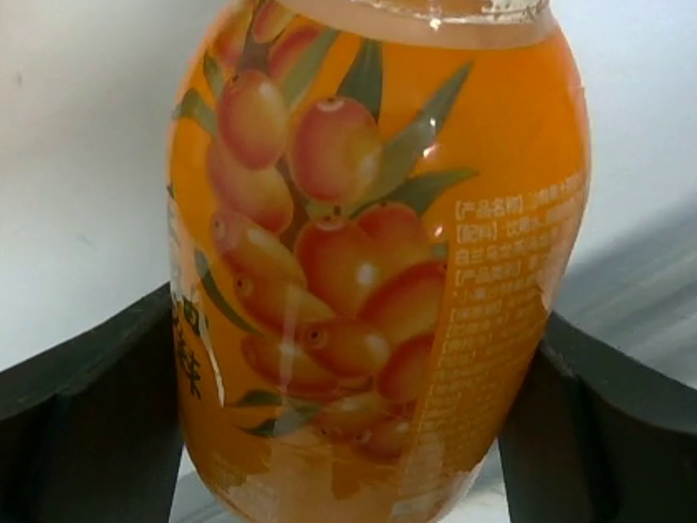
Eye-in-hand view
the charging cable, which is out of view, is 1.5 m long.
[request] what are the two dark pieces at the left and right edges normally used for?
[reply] they're normally used for gripping and holding objects.
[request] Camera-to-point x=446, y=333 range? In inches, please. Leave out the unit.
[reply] 3.4
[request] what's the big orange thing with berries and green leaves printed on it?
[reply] it's a bottle with a fruit-themed label.
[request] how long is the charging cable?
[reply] the charging cable is 1.5 m long.
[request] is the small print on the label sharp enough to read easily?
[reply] no, the image is a bit blurry and most of the small print is hard to make out.
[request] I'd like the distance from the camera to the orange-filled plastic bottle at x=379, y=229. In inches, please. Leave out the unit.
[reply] 3.1
